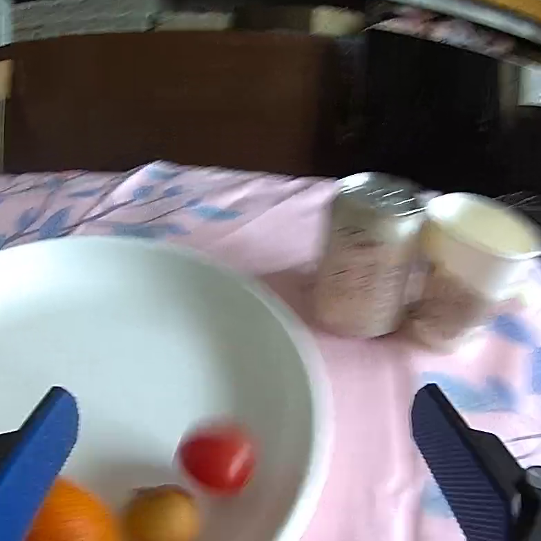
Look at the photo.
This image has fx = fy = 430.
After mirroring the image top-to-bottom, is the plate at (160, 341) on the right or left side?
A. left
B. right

A

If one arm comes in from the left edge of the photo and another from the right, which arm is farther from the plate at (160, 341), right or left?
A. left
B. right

B

